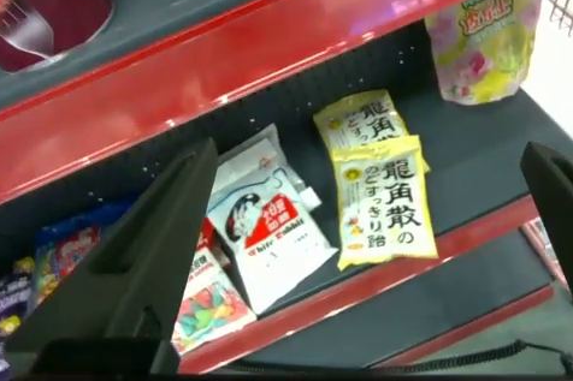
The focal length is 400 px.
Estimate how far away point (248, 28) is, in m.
0.195
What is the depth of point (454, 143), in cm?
61.8
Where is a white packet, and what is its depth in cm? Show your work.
Position in the image: (259, 216)
Edge pixels: (233, 182), (297, 283)
Size in pixels = √((297 − 233)² + (283 − 182)²) = 120 px
True size ≈ 17.6 cm
Depth = focal length × true size ÷ size in pixels = 400 × 17.6 ÷ 120 = 58.7 cm
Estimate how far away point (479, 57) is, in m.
0.587
